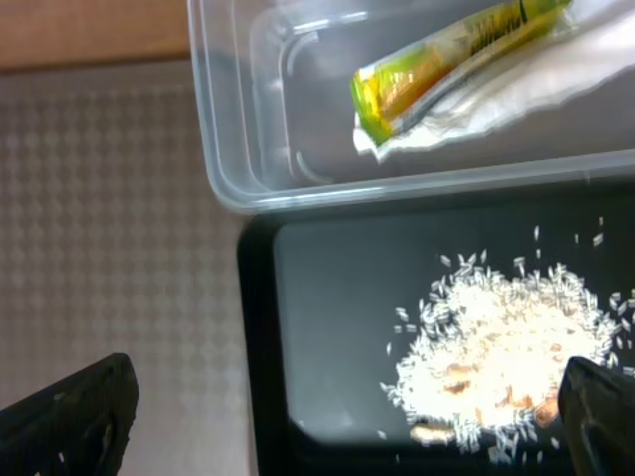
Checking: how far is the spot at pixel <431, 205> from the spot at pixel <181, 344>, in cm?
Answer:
It's about 20.4 centimeters.
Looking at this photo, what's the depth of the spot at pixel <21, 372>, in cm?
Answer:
Depth: 35.0 centimeters.
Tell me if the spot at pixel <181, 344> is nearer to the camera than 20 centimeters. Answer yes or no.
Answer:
no
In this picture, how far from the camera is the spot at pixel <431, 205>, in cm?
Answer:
It's 27.4 centimeters away.
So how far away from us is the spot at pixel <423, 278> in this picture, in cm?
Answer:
27.8 centimeters.
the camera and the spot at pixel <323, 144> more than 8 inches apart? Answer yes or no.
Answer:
yes
